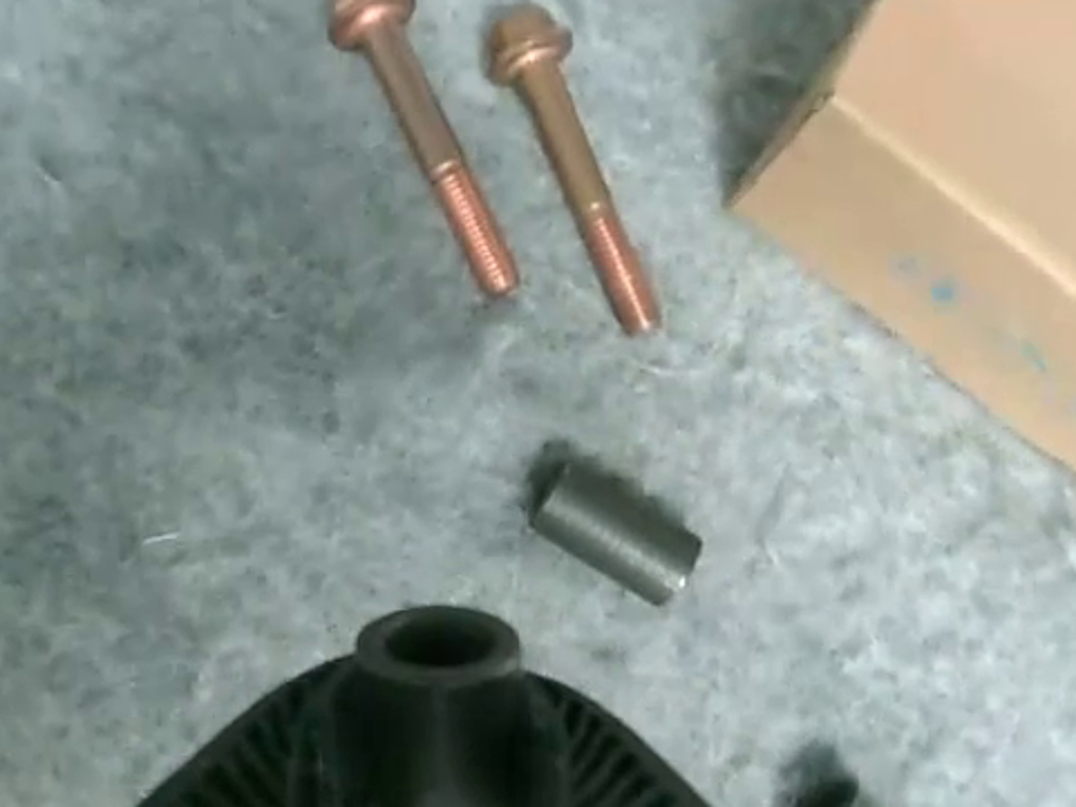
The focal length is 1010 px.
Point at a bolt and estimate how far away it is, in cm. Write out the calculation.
Location: (526, 43)
Opposite edges: (515, 9), (613, 311)
Apparent size = √((613 − 515)² + (311 − 9)²) = 318 px
Real size ≈ 6.9 cm
Distance = focal length × real size / apparent size = 1010 × 6.9 / 318 = 21.9 cm
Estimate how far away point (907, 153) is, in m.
0.19
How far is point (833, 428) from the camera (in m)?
0.24
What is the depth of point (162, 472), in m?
0.21
